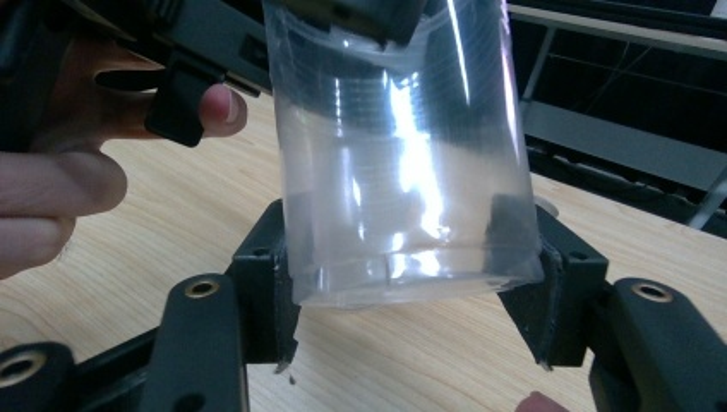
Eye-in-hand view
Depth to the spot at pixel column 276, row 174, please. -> 399 millimeters
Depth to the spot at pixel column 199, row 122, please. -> 144 millimeters
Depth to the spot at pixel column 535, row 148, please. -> 2039 millimeters
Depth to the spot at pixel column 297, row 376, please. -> 215 millimeters
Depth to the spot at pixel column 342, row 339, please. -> 240 millimeters
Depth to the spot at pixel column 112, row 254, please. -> 272 millimeters
